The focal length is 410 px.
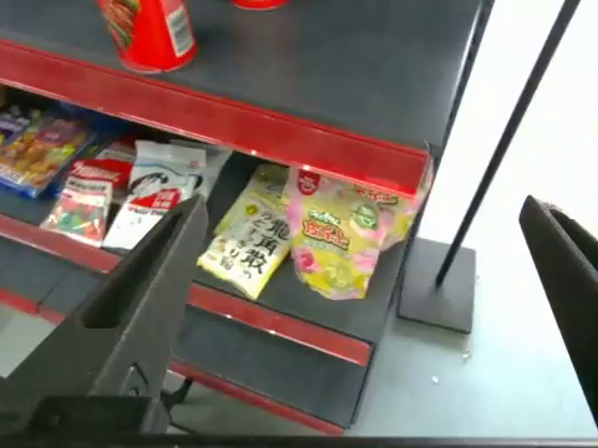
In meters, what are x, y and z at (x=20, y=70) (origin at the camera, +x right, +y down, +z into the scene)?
(-0.253, -0.141, 0.395)

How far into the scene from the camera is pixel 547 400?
3.502 feet

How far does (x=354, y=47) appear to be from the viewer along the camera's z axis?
374mm

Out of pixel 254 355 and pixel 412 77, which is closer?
pixel 412 77

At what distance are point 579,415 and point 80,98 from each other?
131.4cm

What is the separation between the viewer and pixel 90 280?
3.781 ft

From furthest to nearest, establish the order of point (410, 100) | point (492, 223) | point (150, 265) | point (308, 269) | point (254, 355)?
point (492, 223)
point (254, 355)
point (308, 269)
point (410, 100)
point (150, 265)

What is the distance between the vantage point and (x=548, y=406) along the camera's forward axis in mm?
1060

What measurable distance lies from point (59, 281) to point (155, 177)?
23.29 inches

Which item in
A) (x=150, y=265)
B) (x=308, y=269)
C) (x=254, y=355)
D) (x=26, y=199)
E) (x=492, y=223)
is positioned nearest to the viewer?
(x=150, y=265)

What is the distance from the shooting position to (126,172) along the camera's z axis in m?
0.792

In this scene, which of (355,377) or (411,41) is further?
(355,377)

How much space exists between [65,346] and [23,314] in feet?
4.615

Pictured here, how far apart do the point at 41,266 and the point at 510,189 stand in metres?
1.489

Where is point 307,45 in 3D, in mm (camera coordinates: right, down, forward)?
(8, -165, 378)

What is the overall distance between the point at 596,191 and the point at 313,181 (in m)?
1.246

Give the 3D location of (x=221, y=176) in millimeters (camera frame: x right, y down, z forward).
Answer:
(-152, -96, 829)

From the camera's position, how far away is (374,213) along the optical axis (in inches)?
21.28

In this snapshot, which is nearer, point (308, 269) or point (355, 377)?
point (308, 269)

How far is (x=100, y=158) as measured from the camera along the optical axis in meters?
0.835

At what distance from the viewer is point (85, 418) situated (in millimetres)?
64

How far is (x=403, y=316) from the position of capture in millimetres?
1150

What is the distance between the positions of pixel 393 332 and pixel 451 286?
0.716 feet
